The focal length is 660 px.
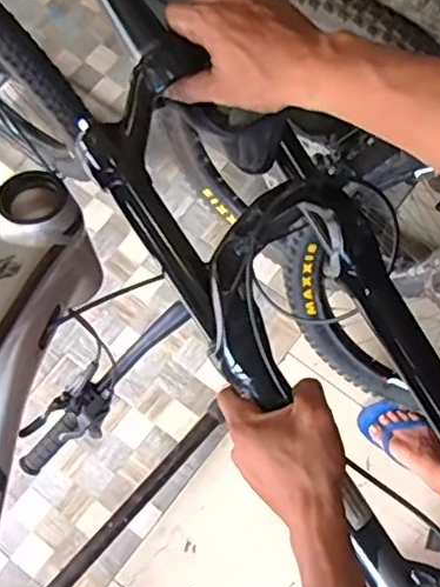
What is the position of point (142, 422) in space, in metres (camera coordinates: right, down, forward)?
(-0.164, 0.284, 1.446)

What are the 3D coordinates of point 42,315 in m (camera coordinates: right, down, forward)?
(-0.129, 0.018, 0.507)

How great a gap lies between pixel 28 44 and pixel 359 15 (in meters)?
0.485

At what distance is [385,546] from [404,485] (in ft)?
2.952

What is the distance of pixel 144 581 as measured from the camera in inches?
52.80

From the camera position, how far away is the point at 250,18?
19.50 inches

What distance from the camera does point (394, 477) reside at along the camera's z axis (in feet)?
4.463

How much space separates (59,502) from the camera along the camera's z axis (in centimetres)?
142.8

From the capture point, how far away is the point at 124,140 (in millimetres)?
519

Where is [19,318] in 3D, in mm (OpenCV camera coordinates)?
(-141, 19, 492)

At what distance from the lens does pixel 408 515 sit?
51.03 inches

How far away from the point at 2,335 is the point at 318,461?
24.1 centimetres

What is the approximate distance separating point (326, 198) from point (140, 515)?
1.036 m

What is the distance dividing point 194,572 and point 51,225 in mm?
1055

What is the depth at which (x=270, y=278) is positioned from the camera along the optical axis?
1501 mm

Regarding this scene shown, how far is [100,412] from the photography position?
938mm

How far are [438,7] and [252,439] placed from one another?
69.9cm

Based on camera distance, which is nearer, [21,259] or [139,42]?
[21,259]

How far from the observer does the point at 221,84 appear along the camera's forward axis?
0.516m
